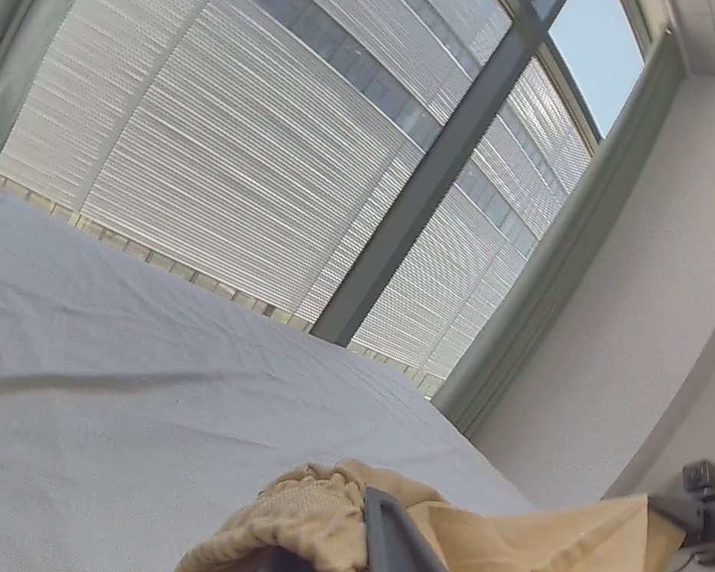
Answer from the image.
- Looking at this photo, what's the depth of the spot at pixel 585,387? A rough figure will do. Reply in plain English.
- The camera sees the spot at pixel 585,387 at a depth of 185 cm.
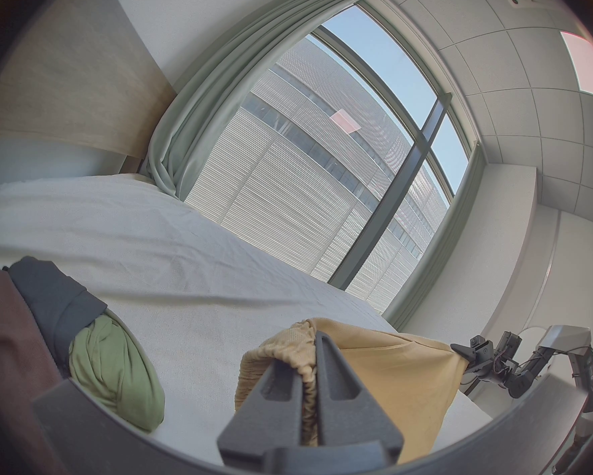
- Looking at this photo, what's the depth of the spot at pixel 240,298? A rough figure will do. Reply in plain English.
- The camera sees the spot at pixel 240,298 at a depth of 43 cm.
